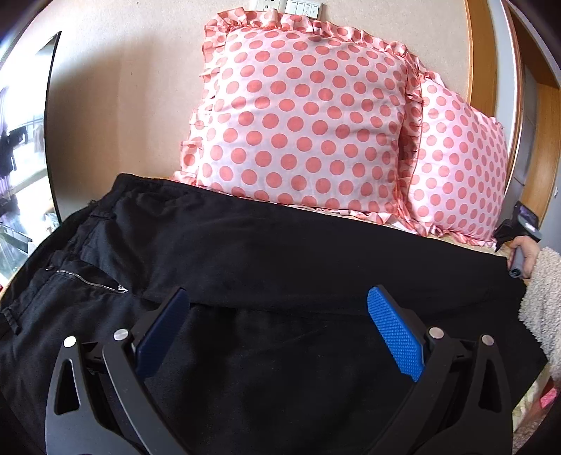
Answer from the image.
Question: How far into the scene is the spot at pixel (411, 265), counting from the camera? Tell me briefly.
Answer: Maybe 9.2 in.

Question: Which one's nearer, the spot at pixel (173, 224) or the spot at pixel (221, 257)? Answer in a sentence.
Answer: The spot at pixel (221, 257) is the nearer one.

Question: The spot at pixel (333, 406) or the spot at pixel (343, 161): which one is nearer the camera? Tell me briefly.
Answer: The spot at pixel (333, 406), I think.

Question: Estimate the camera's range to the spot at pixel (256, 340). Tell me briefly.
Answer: 6.3 in.

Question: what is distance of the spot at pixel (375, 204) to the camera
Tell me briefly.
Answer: Estimated at 15.8 in.

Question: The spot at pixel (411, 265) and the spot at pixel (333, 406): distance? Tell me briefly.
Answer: Somewhere around 7.6 in.

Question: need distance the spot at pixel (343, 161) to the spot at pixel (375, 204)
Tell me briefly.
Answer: Close to 4.3 in.

